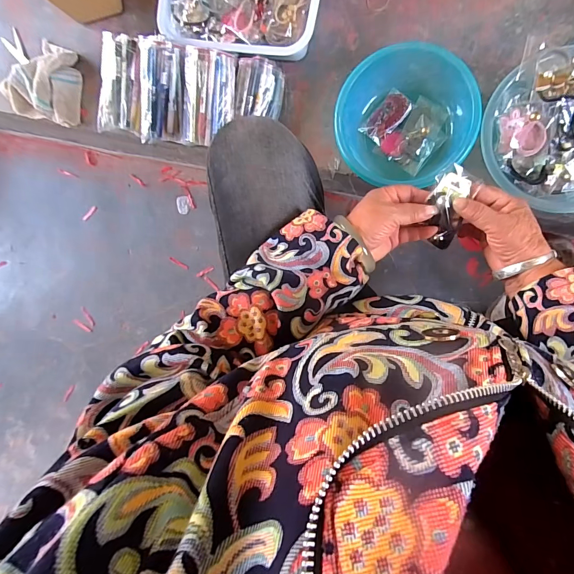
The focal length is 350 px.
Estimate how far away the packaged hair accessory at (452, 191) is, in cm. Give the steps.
Edge pixels: (463, 168), (429, 242)
True span ≈ 9.2 cm
Apparent span = sqrt((463 - 429)^2 + (242 - 168)^2) = 81 px
Depth = focal length * true span / apparent span = 350 * 9.2 / 81 = 39.8 cm
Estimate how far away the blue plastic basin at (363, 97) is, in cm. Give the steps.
Edge pixels: (333, 115), (482, 115)
True span ≈ 25.3 cm
Apparent span = 482 - 333 = 149 px
Depth = focal length * true span / apparent span = 350 * 25.3 / 149 = 59.4 cm
